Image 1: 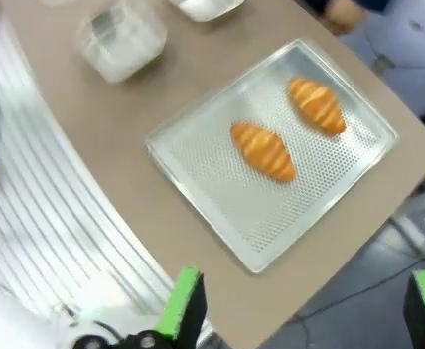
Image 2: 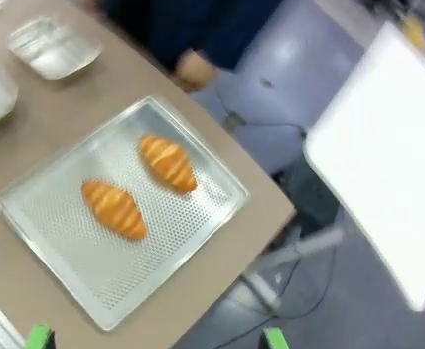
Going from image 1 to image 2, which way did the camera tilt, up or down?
up
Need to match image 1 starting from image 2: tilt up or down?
down
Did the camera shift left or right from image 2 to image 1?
left
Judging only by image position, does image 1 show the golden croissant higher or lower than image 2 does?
higher
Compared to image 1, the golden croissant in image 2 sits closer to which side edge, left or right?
left
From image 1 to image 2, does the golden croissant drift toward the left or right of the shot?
left
